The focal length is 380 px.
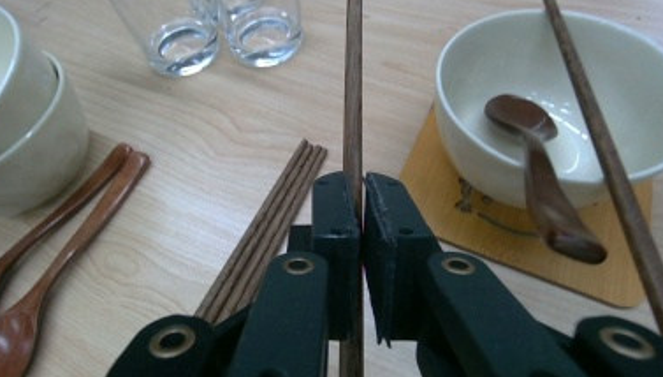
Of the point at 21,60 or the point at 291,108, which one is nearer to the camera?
the point at 21,60

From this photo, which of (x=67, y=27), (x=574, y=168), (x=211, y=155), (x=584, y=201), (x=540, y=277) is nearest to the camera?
(x=584, y=201)

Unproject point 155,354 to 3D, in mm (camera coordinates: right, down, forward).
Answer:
(-25, 23, 53)

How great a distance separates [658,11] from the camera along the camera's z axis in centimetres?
31.8

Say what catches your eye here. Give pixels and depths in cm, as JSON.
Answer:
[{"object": "brown wooden spoon", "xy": [539, 161], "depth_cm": 15.9}, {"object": "round white bowl", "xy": [477, 145], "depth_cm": 17.7}, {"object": "flat yellow wooden mat", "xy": [512, 233], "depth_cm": 22.1}]

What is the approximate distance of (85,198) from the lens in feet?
0.831

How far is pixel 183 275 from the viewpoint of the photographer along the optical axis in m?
0.225

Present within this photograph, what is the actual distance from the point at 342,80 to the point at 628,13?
9.72 inches

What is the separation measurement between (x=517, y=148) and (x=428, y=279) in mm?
193

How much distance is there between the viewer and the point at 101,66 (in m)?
0.335

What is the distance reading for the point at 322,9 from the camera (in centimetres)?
35.4

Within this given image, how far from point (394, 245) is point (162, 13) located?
276mm

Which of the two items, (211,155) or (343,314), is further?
(211,155)

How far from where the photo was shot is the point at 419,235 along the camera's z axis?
0.076 metres

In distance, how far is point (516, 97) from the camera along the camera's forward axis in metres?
0.250

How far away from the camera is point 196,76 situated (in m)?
0.318

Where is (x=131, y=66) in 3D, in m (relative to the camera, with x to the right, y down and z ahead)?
(-0.179, -0.109, 0.332)

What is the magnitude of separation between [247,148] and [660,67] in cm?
24.4
